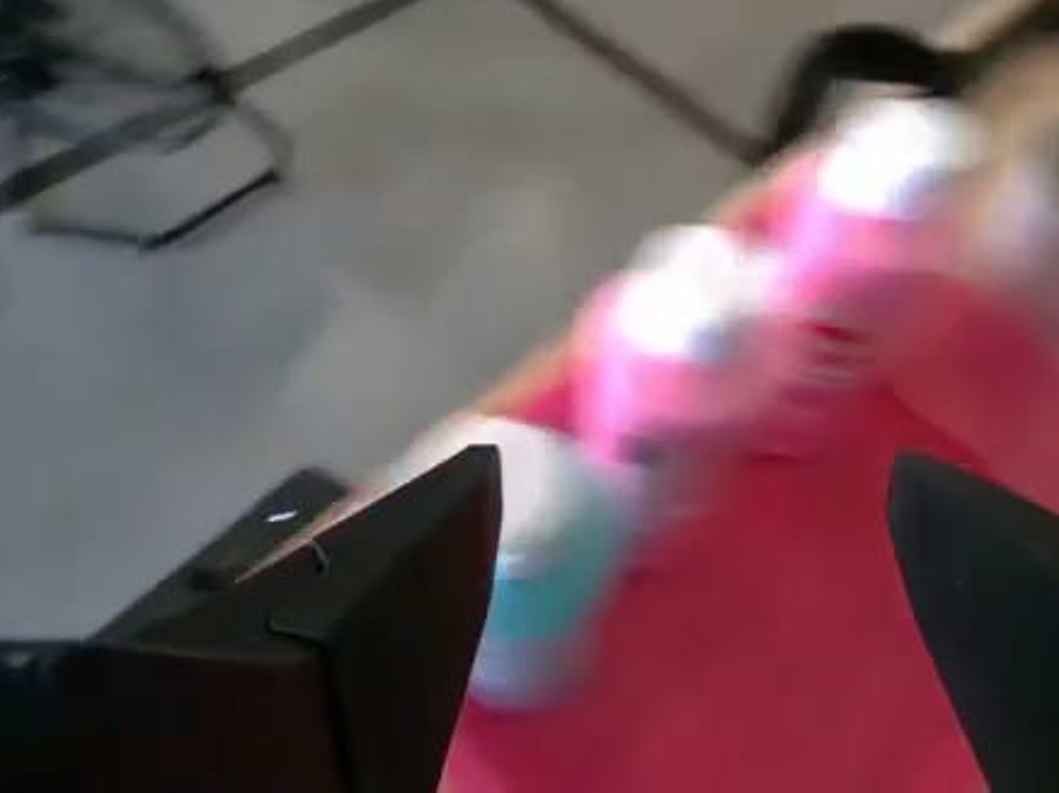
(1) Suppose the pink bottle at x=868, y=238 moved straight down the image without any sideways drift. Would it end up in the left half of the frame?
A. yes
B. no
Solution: B.
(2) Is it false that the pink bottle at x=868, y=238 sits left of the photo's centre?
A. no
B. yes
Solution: B.
